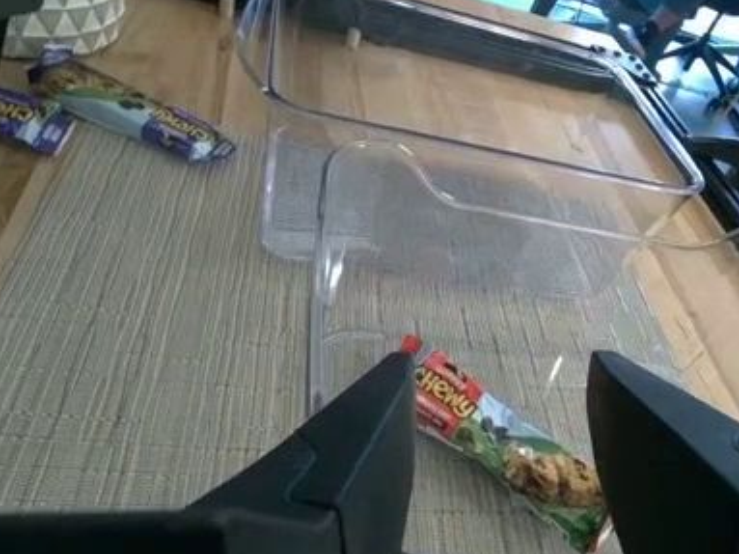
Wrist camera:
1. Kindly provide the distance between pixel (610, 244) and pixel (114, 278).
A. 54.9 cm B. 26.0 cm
B
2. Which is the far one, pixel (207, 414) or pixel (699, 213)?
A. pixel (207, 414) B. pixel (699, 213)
B
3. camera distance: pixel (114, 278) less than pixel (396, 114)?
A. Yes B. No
A
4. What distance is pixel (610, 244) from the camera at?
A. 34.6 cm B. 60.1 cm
A
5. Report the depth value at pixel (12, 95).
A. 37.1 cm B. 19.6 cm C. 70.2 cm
A
